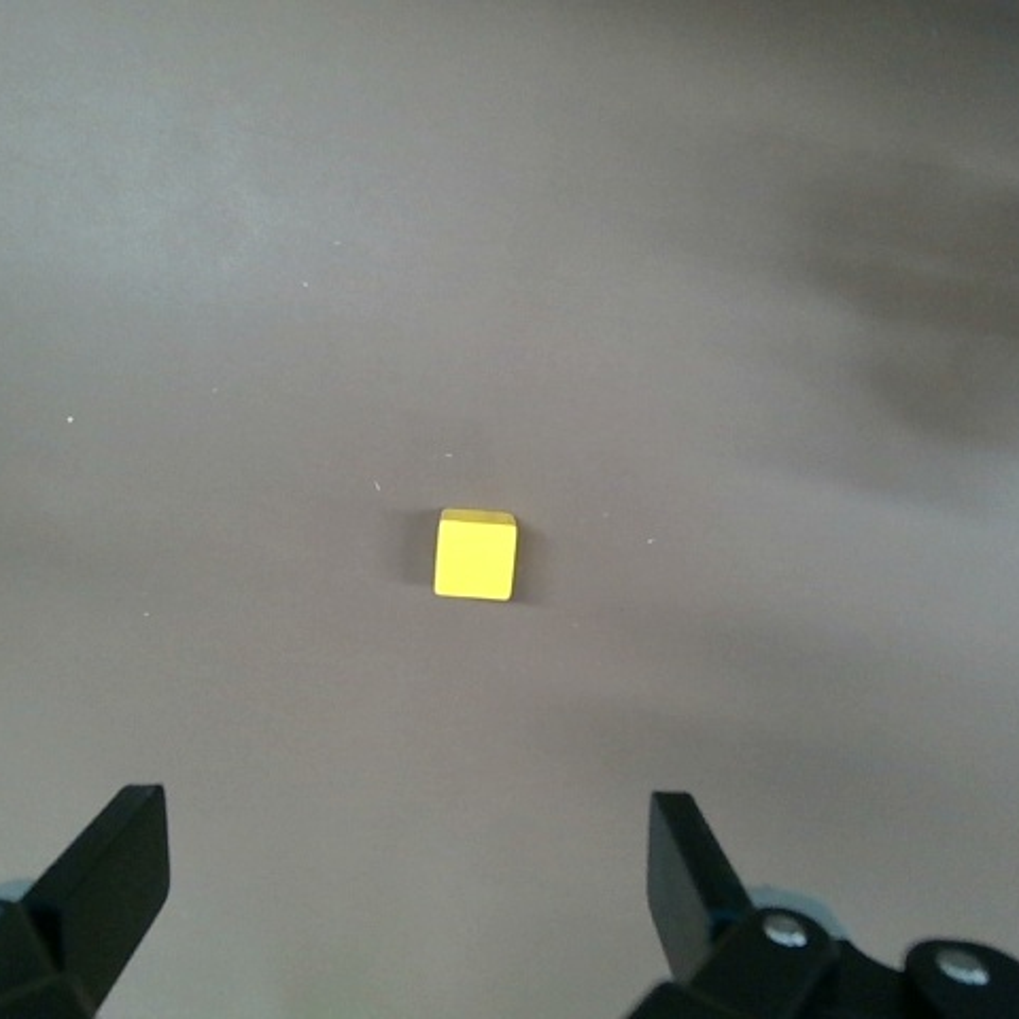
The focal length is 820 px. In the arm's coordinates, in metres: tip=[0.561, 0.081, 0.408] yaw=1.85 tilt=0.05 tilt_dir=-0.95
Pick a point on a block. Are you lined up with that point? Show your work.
Block: pixel (476, 540)
Spot straight below the gripper: (475, 530)
Error right in the image ~ 0.001 m
Error up in the image ~ -0.007 m
Image right, in the arm's axes = (cos(yaw), sin(yaw)) = (cos(1.85), sin(1.85)) = (-0.276, 0.961)
Image up, in the arm's axes = (-sin(yaw), cos(yaw)) = (-0.961, -0.276)
Move = error right * image right + error up * image up = 0.001 * (-0.276, 0.961) + (-0.007) * (-0.961, -0.276) = (0.006, 0.003) m
Goal = tip + move = (0.561, 0.081) + (0.006, 0.003) = (0.567, 0.084) m
Length of the move = sqrt(0.006**2 + 0.003**2) = 0.007 m
Lined up (within 0.02 m)? 0.007 < 0.02, so yes
